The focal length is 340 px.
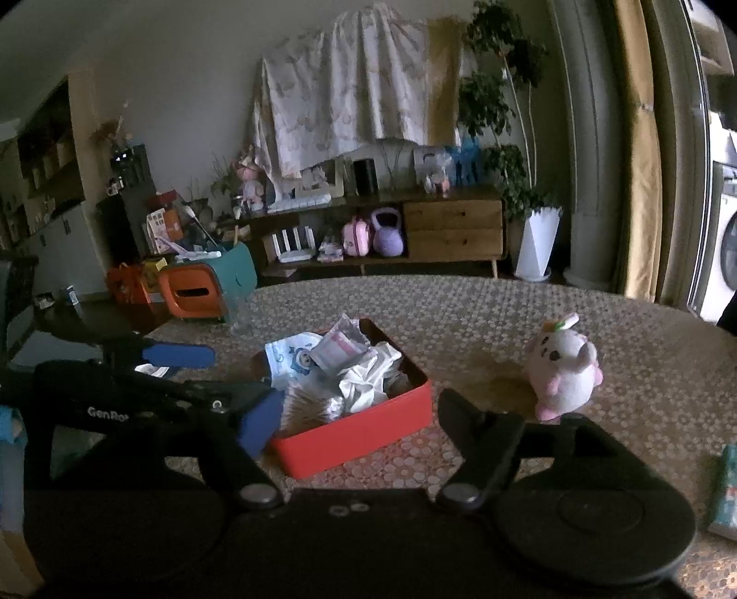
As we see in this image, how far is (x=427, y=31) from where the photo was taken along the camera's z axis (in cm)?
138.2

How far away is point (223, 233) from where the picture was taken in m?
2.07

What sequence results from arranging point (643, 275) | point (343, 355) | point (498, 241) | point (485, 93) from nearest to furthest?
point (343, 355) → point (643, 275) → point (485, 93) → point (498, 241)

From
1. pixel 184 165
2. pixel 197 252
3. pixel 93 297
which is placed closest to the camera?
pixel 197 252

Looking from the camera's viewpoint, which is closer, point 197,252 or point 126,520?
point 126,520

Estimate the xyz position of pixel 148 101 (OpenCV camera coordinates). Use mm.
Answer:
(-1703, -1693, 1957)

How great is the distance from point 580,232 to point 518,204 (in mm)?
386

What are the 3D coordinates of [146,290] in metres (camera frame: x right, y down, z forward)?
(-1.623, -0.179, 2.227)

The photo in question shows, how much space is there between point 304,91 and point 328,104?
183 millimetres

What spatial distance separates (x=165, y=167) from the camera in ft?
7.29

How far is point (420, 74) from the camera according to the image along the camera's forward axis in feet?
4.97

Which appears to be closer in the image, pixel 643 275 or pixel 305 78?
pixel 643 275

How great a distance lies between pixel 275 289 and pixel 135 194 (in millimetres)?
2222

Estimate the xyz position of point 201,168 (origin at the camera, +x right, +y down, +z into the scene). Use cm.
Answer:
(-116.7, -105.3, 214.9)

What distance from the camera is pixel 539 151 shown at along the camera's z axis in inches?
58.64

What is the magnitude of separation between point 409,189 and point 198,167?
1.53 meters

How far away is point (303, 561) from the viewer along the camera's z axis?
40mm

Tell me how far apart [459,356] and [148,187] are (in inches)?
110.11

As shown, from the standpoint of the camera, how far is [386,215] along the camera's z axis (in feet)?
5.92

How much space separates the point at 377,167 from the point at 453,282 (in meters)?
1.47

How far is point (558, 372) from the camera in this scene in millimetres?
327

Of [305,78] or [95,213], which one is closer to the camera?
[305,78]

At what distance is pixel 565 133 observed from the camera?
4.551 feet
